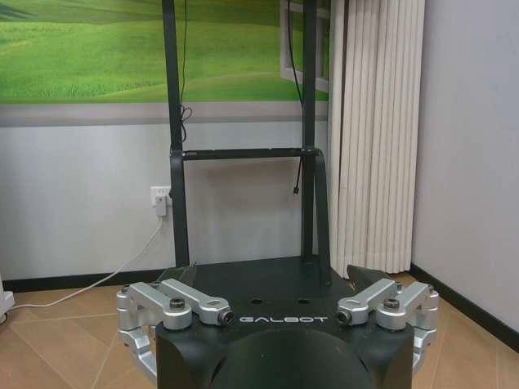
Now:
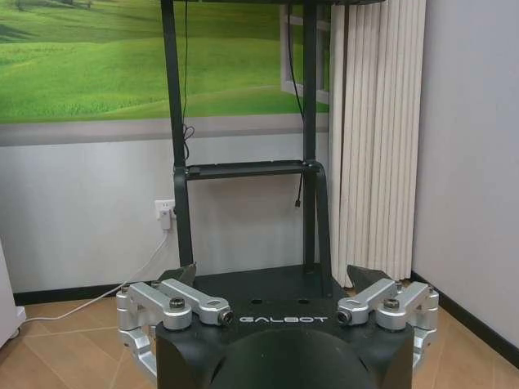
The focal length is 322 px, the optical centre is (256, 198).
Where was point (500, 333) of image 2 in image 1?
[503, 320]
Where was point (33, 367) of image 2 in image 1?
[19, 351]
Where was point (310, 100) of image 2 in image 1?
[309, 87]
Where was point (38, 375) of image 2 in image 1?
[24, 359]
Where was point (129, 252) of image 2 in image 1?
[123, 239]
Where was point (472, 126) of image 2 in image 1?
[472, 110]
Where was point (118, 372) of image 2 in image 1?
[108, 356]
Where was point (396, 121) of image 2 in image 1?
[396, 108]
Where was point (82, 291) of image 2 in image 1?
[73, 279]
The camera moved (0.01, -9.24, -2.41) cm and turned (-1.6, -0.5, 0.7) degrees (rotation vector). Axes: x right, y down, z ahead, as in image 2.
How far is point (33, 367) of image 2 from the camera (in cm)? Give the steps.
In image 1: (19, 351)
Lens distortion: small
Without the rotation = (19, 351) rotated by (1.6, 0.5, -0.7) degrees = (28, 342)
Disparity in y = 342 - 367 = -25 px
Pixels from centre = 342 - 198 = 144 px
Depth = (focal length · move down - pixels from centre · move ahead) / disparity = (322 · (-9.24) - 144 · (-2.41)) / (-25) = (-2975.28 - (-347.04)) / (-25) = -2628.24 / (-25) = 105.1 cm
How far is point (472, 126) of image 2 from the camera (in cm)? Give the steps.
In image 1: (472, 110)
Lens distortion: small
Without the rotation = (472, 110) rotated by (1.6, 0.5, -0.7) degrees = (477, 97)
Disparity in y = 97 - 126 = -29 px
Pixels from centre = 97 - 198 = -101 px
Depth = (focal length · move down - pixels from centre · move ahead) / disparity = (322 · (-9.24) - (-101) · (-2.41)) / (-29) = (-2975.28 - 243.41) / (-29) = -3218.69 / (-29) = 111.0 cm
